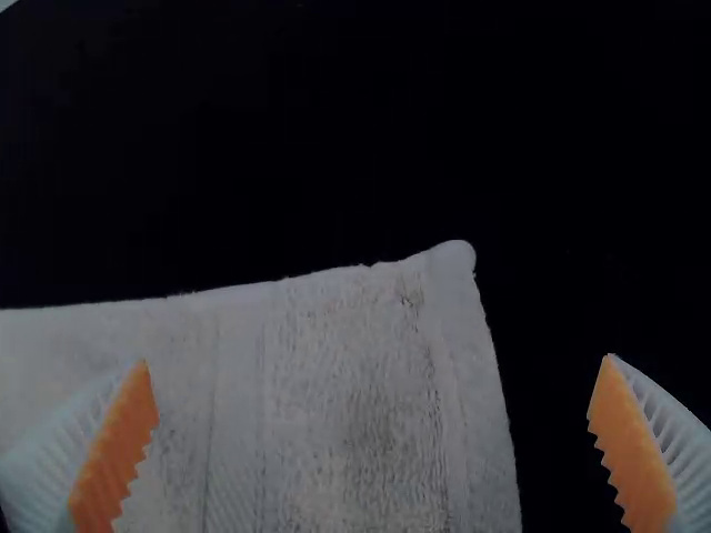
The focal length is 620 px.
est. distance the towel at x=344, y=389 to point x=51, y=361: 12.1 cm.
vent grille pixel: Not in view.
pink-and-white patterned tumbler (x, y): Not found.
